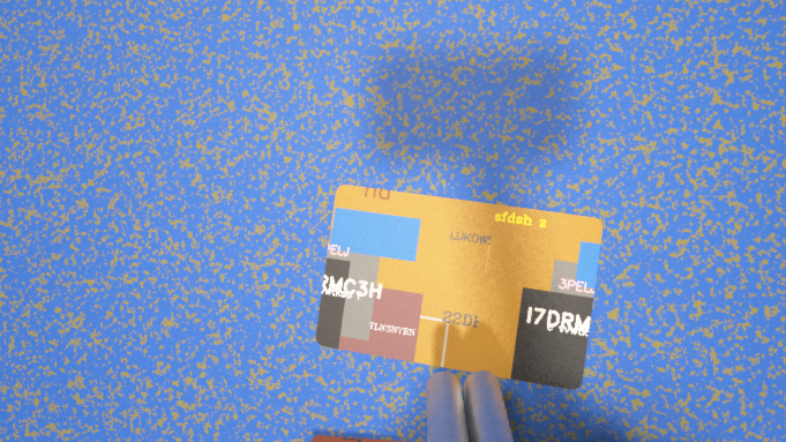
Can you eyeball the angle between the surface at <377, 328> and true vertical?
90°
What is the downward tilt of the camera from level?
81°
